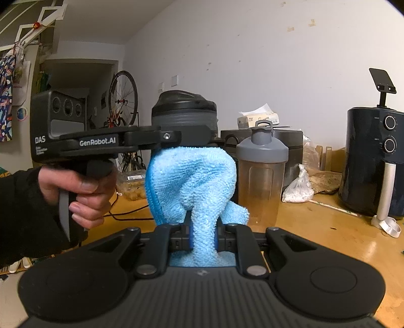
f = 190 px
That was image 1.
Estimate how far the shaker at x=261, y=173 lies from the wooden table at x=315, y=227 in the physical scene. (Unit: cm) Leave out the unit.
20.7
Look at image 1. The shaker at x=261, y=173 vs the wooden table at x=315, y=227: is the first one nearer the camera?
Yep
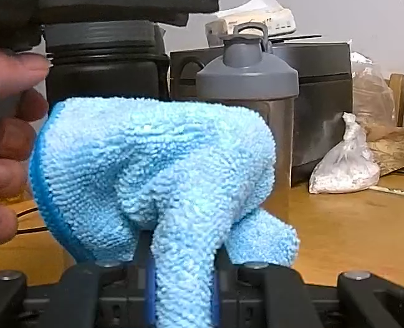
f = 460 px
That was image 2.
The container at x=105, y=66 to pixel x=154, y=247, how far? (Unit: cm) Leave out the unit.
17.8
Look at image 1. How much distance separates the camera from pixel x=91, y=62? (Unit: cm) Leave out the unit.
201.1
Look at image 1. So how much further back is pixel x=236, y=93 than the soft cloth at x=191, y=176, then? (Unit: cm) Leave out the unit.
96.8
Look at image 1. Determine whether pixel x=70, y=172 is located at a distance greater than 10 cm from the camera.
Yep
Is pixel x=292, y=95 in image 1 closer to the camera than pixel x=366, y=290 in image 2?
Nope
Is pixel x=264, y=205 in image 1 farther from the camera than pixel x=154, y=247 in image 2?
Yep
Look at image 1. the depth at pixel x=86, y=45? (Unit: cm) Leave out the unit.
181.6
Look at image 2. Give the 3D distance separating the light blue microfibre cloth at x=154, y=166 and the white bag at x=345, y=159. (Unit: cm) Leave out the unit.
57.2
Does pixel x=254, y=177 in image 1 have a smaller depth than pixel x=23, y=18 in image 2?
Nope
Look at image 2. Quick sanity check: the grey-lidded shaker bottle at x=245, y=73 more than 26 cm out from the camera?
Yep
